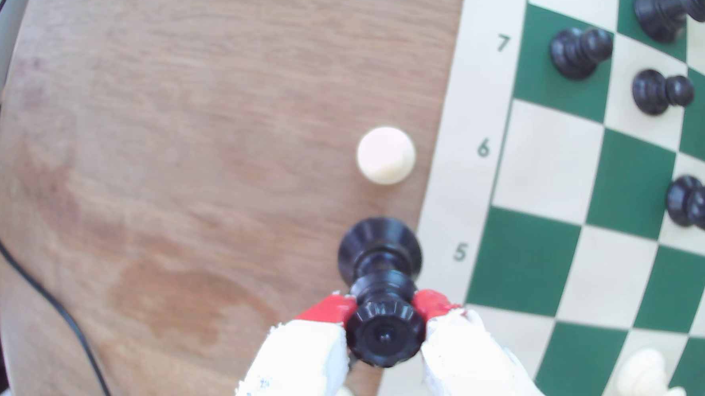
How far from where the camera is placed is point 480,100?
0.161 metres

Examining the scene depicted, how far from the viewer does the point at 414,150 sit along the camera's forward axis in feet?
0.539

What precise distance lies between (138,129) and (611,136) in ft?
0.593

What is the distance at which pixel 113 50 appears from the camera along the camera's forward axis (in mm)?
173

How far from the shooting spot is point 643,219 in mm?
159

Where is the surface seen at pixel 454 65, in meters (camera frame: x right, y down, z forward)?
(0.035, -0.046, 0.160)

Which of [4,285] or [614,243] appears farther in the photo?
[4,285]

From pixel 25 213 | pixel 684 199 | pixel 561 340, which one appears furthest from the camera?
pixel 25 213

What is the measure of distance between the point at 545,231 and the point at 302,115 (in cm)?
9.5

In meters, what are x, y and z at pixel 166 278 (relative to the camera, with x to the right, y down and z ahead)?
(-0.075, 0.032, 0.184)

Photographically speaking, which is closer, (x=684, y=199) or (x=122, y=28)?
(x=684, y=199)

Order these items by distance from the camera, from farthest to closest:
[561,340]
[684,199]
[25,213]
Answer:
[25,213] → [561,340] → [684,199]

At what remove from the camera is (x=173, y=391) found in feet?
0.630

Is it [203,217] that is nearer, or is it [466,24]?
[466,24]

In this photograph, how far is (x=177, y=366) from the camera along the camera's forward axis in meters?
0.190

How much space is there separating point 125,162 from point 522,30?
0.160 m

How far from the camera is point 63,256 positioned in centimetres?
18.9

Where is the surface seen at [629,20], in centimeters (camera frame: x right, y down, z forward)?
(10.6, -7.0, 14.9)

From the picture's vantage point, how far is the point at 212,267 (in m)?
0.181

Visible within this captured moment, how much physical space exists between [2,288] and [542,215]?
0.272 metres

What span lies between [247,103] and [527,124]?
99mm

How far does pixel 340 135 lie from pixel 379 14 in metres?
0.045

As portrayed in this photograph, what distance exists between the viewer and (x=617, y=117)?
15.5 centimetres
